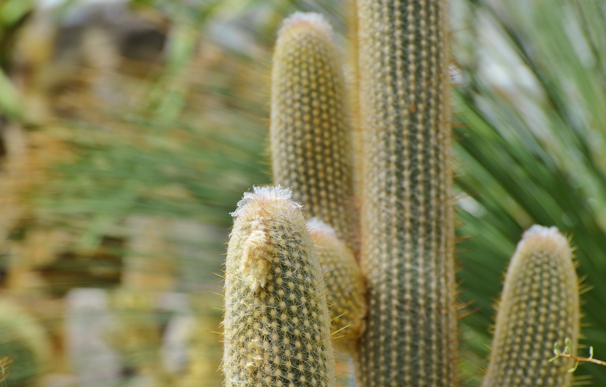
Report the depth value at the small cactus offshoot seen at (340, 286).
The depth is 0.554 metres.
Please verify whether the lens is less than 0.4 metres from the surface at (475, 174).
No
